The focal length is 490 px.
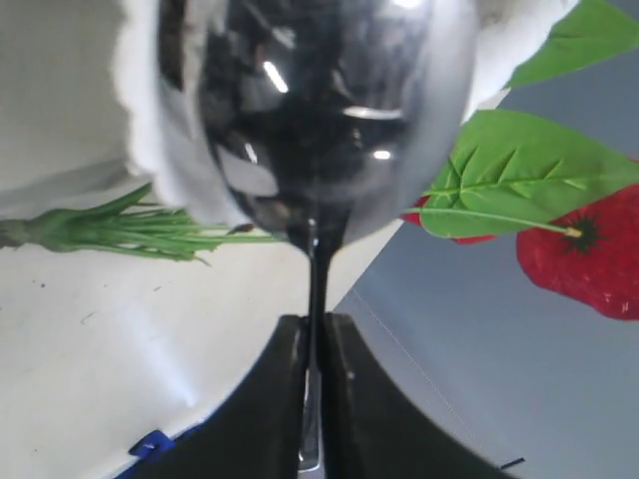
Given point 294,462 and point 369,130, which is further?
point 369,130

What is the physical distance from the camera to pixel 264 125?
89 mm

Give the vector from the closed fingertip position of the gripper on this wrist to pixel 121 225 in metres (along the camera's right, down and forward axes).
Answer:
(-0.074, -0.029, 0.068)

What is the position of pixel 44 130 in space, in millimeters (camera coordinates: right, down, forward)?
(-93, -30, 168)

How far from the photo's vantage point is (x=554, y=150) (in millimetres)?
245

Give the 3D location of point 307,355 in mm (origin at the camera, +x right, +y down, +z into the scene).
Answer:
(-2, 28, 98)

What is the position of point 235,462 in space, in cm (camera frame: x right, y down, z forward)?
(-1.0, 3.0, 6.1)

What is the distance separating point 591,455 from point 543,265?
0.774 m

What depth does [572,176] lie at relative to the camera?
245 mm

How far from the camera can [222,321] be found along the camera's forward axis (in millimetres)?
435

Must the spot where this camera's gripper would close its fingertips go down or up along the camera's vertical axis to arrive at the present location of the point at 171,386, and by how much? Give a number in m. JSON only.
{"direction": "down", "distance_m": 0.137}

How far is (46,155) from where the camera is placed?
0.177 m

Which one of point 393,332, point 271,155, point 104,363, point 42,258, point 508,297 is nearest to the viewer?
point 271,155

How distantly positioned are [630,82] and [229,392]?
63.8 centimetres

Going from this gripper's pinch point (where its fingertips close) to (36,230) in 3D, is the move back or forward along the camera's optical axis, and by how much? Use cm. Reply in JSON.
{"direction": "forward", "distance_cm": 5.5}

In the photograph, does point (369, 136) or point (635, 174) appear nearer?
point (369, 136)

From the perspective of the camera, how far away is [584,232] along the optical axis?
10.13 inches

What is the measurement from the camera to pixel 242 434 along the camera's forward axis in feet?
0.226

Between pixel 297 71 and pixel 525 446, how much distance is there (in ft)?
3.504

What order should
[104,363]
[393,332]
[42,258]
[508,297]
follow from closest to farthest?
[42,258] < [104,363] < [508,297] < [393,332]

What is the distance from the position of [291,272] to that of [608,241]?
26.5 centimetres

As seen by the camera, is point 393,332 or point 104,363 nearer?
point 104,363

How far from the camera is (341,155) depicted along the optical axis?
0.309 ft

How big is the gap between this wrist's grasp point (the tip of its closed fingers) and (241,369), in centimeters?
53.9

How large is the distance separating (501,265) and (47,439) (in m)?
0.683

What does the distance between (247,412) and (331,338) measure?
3.0 centimetres

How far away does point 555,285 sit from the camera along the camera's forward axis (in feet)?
0.928
